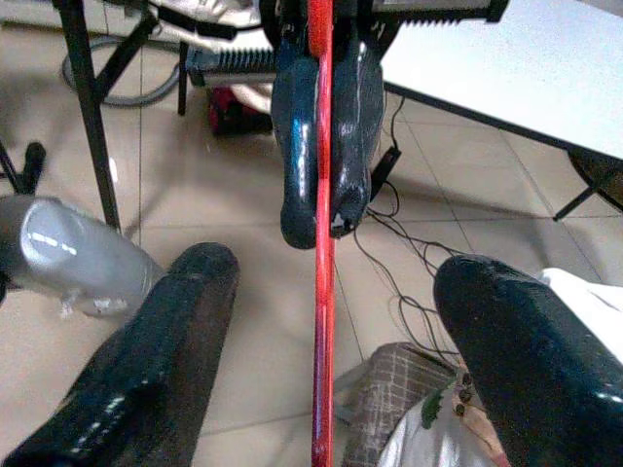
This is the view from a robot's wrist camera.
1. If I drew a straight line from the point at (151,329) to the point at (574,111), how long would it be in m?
0.763
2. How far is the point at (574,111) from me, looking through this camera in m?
0.641
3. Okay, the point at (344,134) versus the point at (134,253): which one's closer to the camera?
point at (344,134)
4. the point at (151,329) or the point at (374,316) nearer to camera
point at (151,329)
